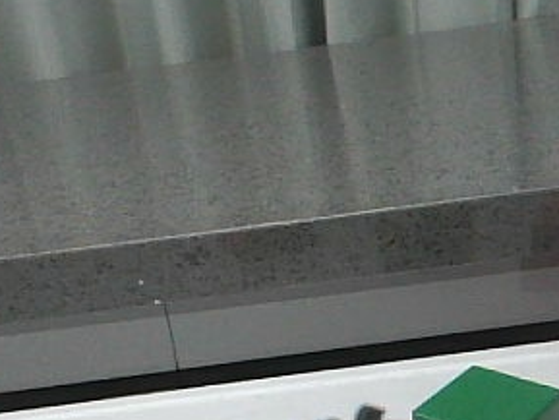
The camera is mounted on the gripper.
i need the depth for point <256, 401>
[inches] 21.2
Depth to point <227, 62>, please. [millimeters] 1105
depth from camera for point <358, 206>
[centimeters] 53.5
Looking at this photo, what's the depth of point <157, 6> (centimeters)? 113.6
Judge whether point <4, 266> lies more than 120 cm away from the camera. No.
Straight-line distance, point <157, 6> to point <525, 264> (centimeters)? 71.6
